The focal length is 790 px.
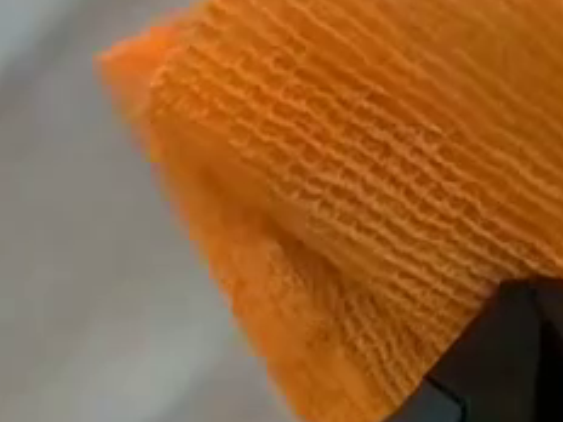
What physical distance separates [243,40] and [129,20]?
0.055 feet

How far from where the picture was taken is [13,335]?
0.128 meters

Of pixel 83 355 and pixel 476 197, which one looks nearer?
pixel 476 197

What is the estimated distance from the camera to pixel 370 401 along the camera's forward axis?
0.389 feet

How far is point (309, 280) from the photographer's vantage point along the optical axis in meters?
0.115

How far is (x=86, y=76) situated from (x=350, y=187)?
3.9 cm

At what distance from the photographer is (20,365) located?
129mm

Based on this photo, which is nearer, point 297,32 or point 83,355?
point 297,32

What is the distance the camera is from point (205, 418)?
0.128 meters

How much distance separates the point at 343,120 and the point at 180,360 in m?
0.046

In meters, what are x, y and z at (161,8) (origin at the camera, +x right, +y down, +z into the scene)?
(-0.015, -0.027, 0.111)

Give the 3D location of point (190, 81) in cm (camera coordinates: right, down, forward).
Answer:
(-1.1, -1.7, 10.7)

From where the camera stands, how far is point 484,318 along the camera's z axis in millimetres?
87

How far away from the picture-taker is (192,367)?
0.126 meters

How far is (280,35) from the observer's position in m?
0.104

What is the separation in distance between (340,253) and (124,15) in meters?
0.043

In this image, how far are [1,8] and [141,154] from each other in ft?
0.085

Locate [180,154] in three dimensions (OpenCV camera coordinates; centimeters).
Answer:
(-1.3, -0.8, 11.2)

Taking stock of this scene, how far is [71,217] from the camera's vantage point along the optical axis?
12.1cm

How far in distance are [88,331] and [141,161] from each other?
0.027 meters
